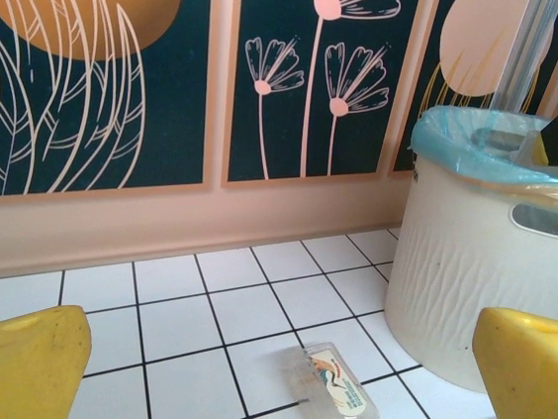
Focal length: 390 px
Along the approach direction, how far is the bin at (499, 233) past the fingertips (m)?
0.258

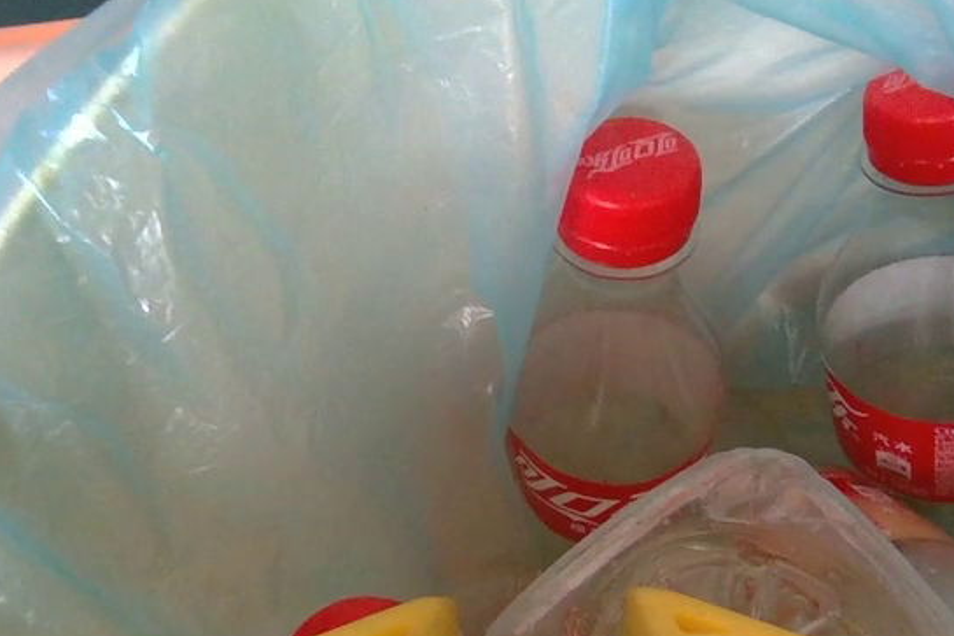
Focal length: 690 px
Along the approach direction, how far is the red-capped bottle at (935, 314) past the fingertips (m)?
0.098

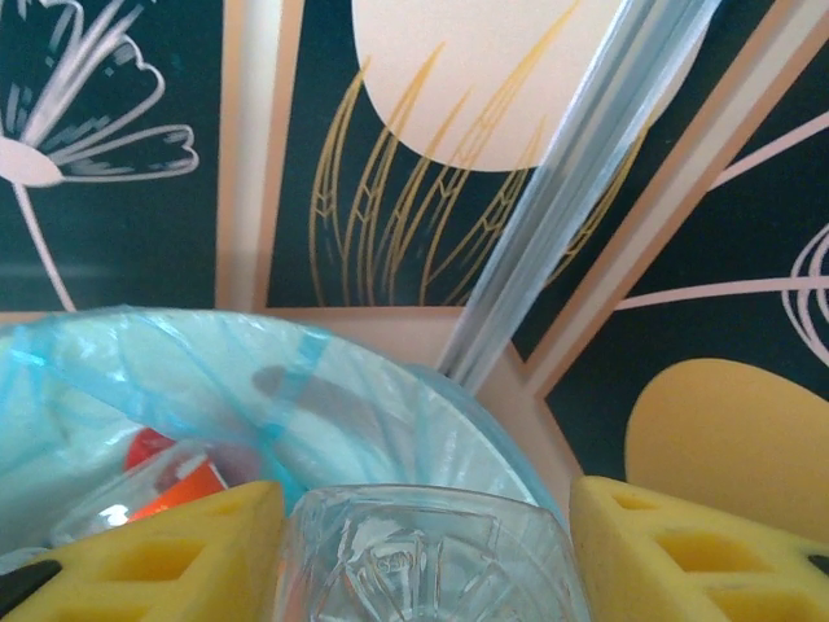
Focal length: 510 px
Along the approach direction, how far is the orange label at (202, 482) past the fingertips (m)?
0.077

